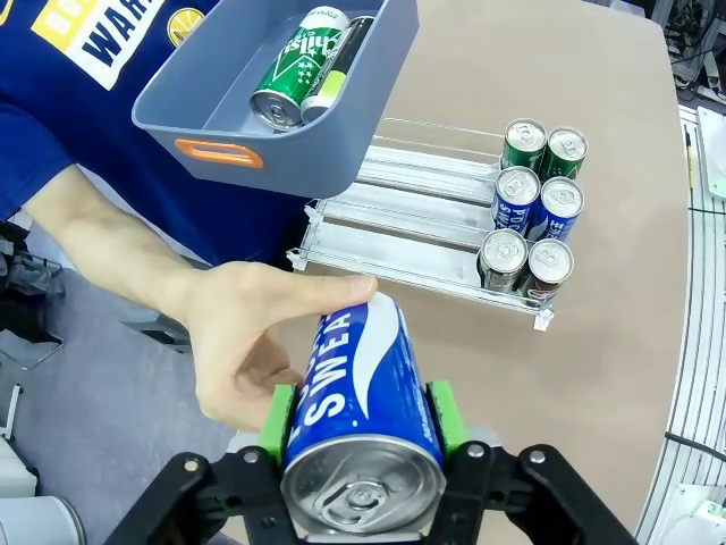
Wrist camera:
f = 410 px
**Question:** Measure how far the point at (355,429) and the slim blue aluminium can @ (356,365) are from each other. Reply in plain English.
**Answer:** Roughly 3.2 cm.

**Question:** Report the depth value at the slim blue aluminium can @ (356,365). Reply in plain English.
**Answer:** Looks like 13.1 cm.

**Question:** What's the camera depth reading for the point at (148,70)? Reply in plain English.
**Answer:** That's 36.6 cm.

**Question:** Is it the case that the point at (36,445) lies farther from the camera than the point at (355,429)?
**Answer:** Yes

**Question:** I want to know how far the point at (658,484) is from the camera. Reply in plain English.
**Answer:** Around 50.6 cm.

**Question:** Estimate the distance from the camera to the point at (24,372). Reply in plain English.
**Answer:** Its depth is about 182.3 cm.

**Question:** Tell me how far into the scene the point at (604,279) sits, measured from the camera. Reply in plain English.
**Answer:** About 51.5 cm.

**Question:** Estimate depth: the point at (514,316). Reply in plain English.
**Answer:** Depth: 53.0 cm.

